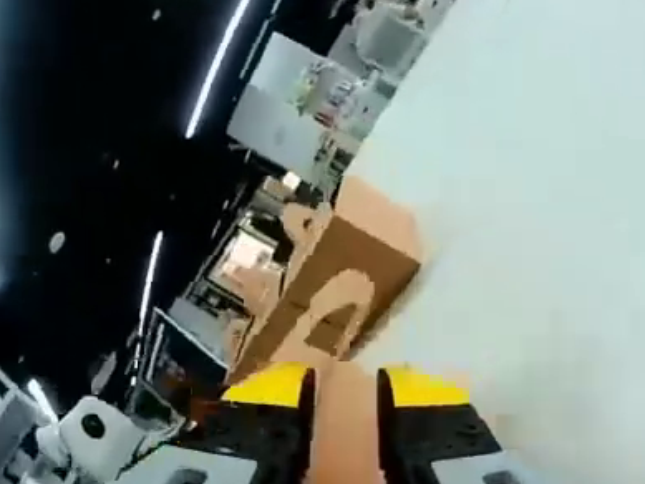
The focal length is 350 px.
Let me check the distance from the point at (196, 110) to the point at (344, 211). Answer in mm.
4213 millimeters.

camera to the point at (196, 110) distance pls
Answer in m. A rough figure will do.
3.86 meters.

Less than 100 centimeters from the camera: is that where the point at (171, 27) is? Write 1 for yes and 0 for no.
0

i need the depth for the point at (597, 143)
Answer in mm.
132 millimeters.

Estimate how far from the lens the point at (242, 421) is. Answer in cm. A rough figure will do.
8 centimeters.

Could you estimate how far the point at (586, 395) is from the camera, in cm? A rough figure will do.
9 centimeters.

